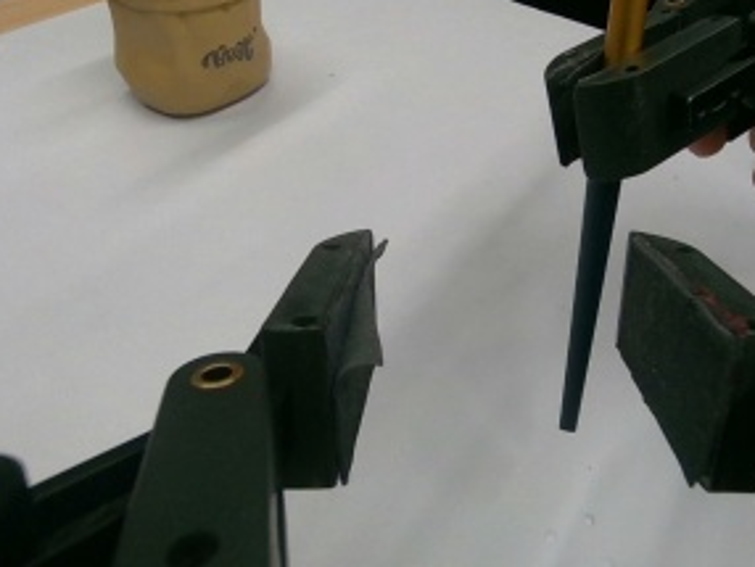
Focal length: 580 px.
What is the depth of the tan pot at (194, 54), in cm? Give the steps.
Real span ≈ 7.6 cm
Edge pixels: (114, 33), (259, 9)
Span in pixels = √((259 - 114)² + (33 - 9)²) = 147 px
Distance = focal length × real span / span in pixels = 580 × 7.6 / 147 = 30.0 cm
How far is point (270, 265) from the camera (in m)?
0.258
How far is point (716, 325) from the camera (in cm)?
7.4
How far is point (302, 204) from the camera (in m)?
0.287
